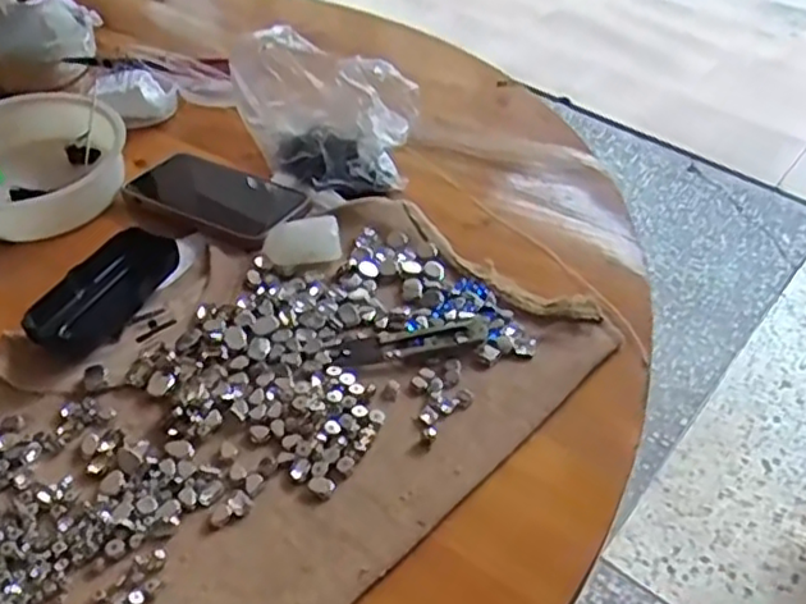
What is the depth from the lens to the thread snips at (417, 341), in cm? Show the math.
Edge pixels: (333, 354), (502, 324)
Actual size across the line of sight ≈ 11.1 cm
Apparent size = √((502 − 333)² + (354 − 324)²) = 172 px
Focal length ≈ 770 px
Distance = focal length × actual size ÷ apparent size = 770 × 11.1 ÷ 172 = 49.7 cm
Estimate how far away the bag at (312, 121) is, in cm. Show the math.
Edge pixels: (236, 106), (419, 106)
Actual size across the line of sight ≈ 14.4 cm
Apparent size = 419 − 236 = 183 px
Distance = focal length × actual size ÷ apparent size = 770 × 14.4 ÷ 183 = 60.6 cm
